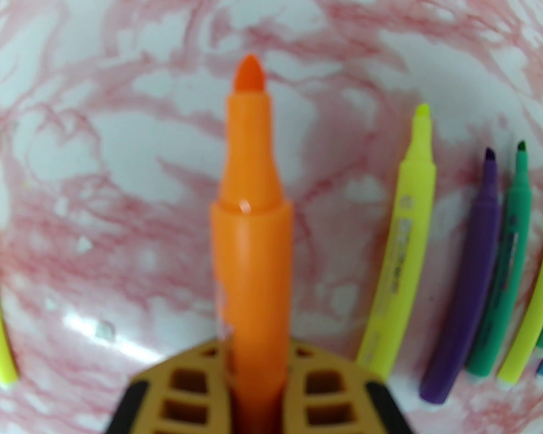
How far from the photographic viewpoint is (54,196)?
4.11 inches

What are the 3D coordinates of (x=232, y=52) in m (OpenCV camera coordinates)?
(-0.015, -0.065, 0.109)

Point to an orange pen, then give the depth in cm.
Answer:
[251,238], 5.2 cm

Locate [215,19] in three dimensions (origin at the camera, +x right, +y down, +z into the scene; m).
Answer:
(-0.023, -0.083, 0.108)

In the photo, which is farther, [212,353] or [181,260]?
[181,260]

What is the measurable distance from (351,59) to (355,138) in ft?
0.115

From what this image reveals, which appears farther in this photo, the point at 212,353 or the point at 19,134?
the point at 19,134

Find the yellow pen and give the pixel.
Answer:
[403,256]

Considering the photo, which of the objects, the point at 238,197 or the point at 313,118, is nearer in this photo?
the point at 238,197

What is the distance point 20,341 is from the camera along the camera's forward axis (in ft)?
0.336

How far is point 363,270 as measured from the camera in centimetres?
11.2

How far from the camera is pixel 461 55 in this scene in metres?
0.115

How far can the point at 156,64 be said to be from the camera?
10.7 cm

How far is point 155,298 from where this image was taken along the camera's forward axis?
0.352 ft

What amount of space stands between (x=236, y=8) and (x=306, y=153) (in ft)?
0.235

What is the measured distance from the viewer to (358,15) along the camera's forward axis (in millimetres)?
112

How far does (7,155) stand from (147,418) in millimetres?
135

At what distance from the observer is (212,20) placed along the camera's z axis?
108 mm

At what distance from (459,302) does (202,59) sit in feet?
0.477
